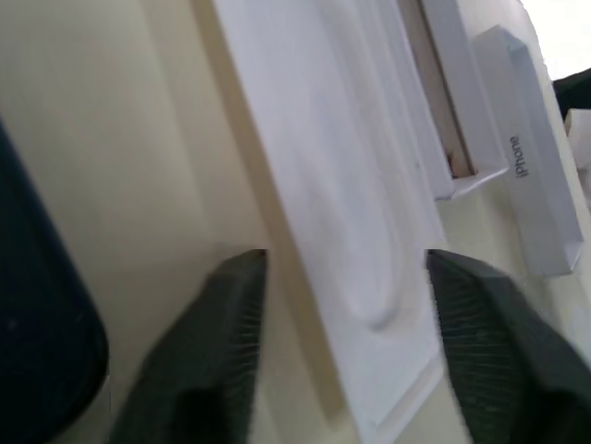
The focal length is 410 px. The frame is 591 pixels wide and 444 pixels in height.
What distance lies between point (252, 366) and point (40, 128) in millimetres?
60

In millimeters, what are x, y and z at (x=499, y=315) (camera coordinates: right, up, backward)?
(34, -16, -66)

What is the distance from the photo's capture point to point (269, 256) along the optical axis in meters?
0.109

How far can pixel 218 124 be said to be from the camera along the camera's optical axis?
4.19 inches

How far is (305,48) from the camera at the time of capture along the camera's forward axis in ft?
0.450

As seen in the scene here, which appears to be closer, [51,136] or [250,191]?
[51,136]

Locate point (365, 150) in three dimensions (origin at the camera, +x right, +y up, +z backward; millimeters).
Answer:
(27, 27, -154)

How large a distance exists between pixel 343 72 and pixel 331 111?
2.3cm

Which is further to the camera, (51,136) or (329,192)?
(329,192)

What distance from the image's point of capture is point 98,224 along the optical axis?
0.267 feet

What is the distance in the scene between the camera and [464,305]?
0.258 ft

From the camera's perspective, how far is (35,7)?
0.267ft

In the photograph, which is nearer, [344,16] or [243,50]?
[243,50]

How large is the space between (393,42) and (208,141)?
0.374ft

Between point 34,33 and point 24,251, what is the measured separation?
0.145 feet

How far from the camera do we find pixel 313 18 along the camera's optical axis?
145 mm

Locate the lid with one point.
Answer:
(534,173)

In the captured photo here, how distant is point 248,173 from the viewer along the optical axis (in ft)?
0.357
